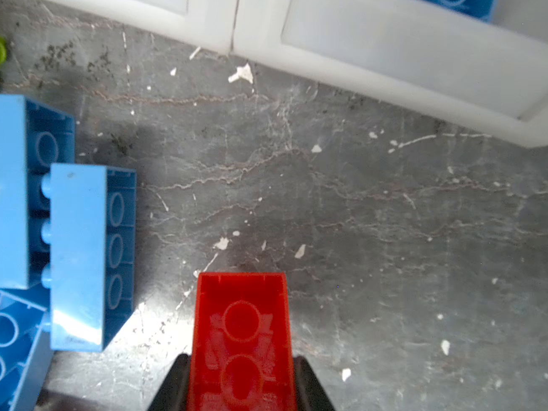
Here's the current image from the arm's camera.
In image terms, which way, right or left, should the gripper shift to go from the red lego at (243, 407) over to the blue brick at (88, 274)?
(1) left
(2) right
1

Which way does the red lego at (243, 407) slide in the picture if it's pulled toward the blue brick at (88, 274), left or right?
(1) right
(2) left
2

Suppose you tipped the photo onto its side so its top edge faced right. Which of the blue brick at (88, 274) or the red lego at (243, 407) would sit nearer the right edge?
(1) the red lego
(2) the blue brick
2

